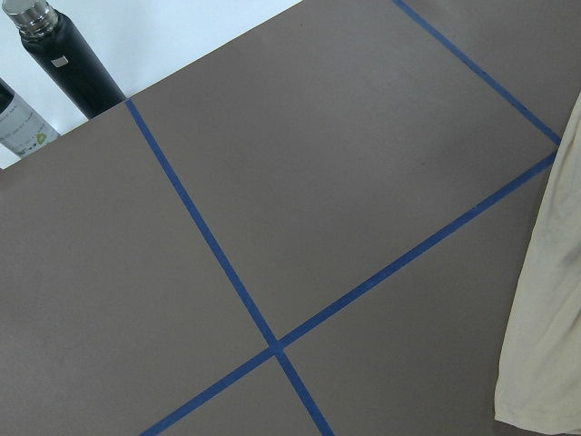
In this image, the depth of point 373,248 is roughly 18.5 in.
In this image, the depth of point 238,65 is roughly 23.4 in.
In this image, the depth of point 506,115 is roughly 20.4 in.
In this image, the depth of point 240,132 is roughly 21.7 in.
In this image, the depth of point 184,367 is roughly 17.4 in.
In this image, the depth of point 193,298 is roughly 18.5 in.
